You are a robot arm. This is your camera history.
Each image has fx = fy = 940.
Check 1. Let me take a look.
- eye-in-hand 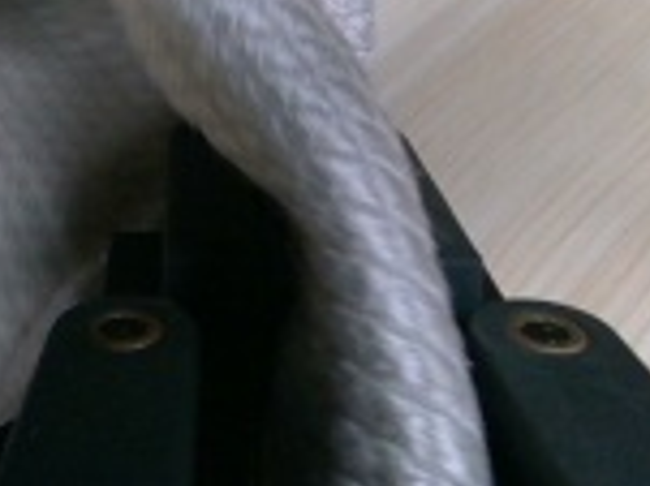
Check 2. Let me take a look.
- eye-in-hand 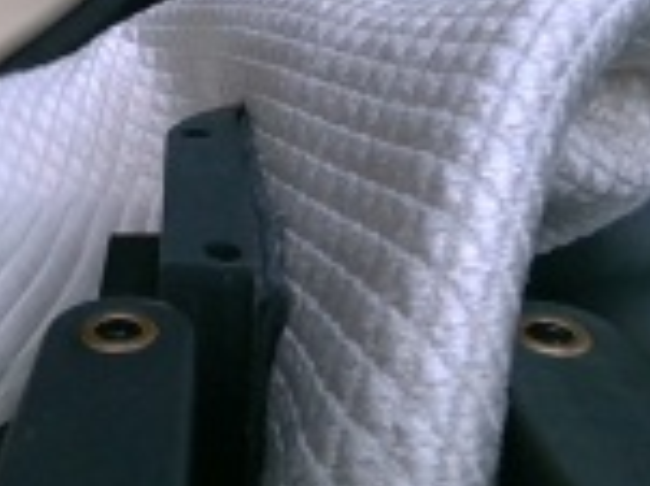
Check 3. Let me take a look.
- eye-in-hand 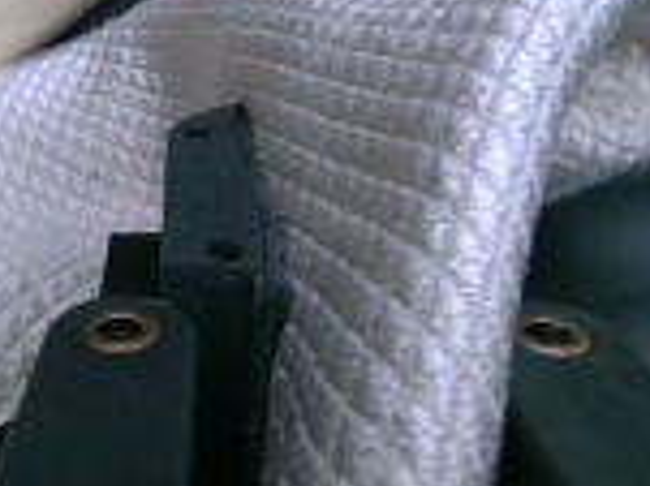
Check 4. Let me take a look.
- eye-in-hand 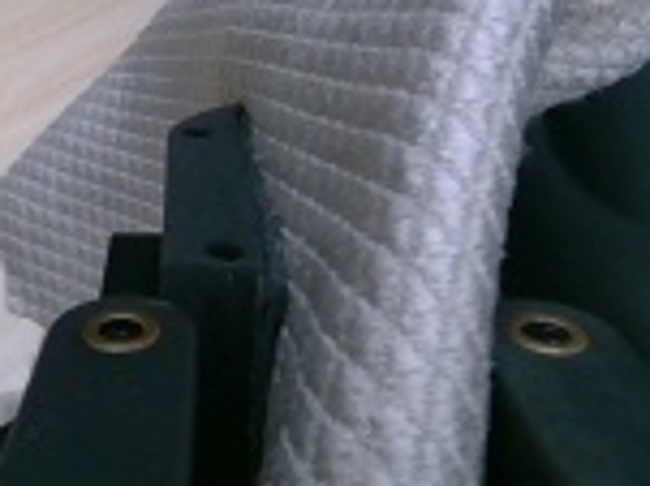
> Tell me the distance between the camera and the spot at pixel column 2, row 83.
29.2 centimeters
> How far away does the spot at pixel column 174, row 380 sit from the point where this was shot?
6.6 centimeters
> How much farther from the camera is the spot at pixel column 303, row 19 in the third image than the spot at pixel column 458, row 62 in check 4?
2.2 centimeters
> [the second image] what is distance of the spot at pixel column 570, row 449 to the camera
6.5 centimeters
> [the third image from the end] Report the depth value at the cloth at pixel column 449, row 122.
8.1 centimeters
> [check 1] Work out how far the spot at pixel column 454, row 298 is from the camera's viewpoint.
8.0 centimeters
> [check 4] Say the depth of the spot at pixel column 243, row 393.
7.9 centimeters
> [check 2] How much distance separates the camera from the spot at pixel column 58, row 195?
15.6 centimeters
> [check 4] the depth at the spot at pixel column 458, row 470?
7.1 centimeters
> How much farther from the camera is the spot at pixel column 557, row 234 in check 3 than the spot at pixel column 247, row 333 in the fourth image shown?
6.2 centimeters
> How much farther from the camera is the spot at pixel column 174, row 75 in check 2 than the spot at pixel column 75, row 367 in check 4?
8.2 centimeters
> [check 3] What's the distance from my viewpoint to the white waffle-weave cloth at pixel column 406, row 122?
8.3 centimeters
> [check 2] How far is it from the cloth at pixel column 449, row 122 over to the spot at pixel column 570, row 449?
2.9 centimeters
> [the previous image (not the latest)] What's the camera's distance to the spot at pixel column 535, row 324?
8.0 centimeters
